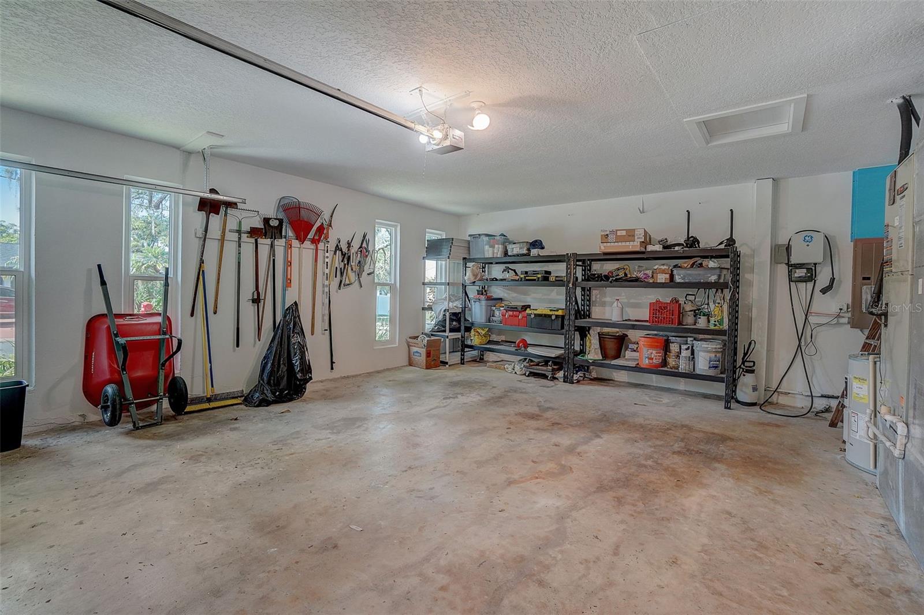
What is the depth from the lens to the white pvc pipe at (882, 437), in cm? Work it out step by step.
Edge pixels: (868, 421), (905, 455)
Physical size across the line of sight ≈ 27.1 cm
Size in pixels = √((905 - 868)² + (455 - 421)²) = 50 px
Focal length ≈ 410 px
Depth = focal length · physical size / size in pixels = 410 · 27.1 / 50 = 222.2 cm
